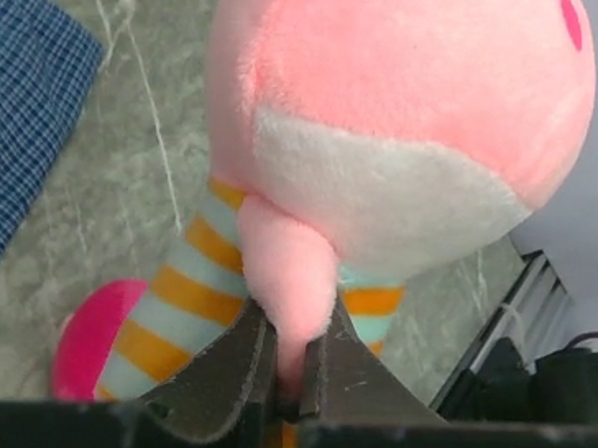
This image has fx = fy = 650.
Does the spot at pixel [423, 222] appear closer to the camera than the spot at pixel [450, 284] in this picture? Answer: yep
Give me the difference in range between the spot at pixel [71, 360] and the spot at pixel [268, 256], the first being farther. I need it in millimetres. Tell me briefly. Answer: 218 mm farther.
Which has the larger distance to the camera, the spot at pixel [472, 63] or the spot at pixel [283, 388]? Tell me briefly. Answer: The spot at pixel [472, 63], by depth.
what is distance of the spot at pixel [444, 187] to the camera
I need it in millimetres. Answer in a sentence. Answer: The depth is 120 mm.
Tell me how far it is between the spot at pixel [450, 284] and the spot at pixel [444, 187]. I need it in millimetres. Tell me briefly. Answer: About 582 mm.
